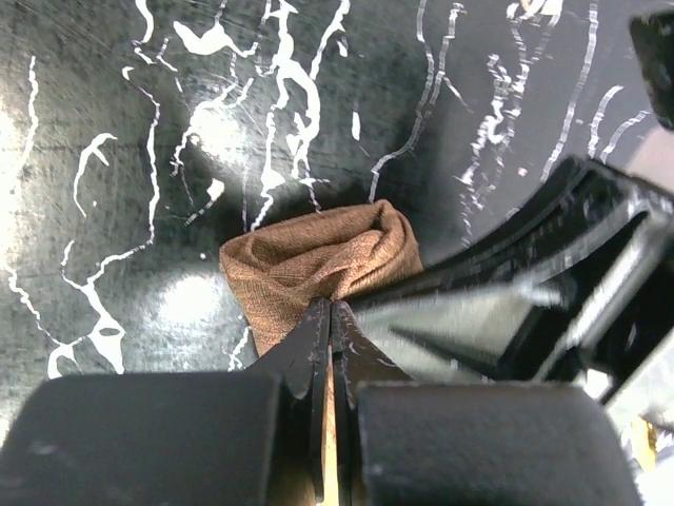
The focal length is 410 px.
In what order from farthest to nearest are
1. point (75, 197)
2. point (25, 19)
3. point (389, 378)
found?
1. point (75, 197)
2. point (25, 19)
3. point (389, 378)

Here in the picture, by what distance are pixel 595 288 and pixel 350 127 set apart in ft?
0.333

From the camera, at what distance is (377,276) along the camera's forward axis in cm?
15.0

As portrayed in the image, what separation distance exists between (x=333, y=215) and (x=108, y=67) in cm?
8.7

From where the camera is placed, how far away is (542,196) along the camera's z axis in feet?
0.474

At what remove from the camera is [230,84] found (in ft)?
0.446

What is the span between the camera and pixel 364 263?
5.75 inches

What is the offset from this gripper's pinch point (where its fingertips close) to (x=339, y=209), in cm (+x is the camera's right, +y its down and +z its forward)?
(0.2, -3.8, 1.6)

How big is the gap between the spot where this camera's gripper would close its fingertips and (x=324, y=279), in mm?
13

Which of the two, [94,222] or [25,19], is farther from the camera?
[94,222]

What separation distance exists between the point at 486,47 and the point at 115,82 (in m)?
0.145

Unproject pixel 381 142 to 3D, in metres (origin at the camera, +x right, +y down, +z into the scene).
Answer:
(0.018, -0.047, 0.169)

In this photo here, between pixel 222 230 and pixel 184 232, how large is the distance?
1.4 centimetres

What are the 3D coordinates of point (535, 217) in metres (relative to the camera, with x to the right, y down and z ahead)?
(0.068, -0.013, 0.140)

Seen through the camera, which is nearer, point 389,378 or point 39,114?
point 389,378

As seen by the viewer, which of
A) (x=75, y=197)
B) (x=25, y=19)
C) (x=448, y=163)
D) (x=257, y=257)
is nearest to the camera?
(x=25, y=19)

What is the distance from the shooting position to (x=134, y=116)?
0.127m

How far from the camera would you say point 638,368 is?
11.5 centimetres

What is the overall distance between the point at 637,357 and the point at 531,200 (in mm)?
61

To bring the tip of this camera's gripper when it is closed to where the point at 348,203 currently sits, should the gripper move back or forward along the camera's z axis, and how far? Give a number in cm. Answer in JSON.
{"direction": "forward", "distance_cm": 2.4}

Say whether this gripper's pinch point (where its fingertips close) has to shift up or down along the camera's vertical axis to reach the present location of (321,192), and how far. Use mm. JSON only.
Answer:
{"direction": "up", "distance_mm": 45}

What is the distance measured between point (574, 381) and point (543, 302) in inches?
0.96

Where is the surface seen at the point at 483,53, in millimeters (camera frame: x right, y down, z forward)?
(62, -87, 174)

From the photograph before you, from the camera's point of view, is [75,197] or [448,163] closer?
[75,197]

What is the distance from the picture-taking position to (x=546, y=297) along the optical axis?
0.408 feet

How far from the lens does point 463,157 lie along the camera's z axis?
0.628 feet

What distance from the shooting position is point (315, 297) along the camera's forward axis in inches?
5.64
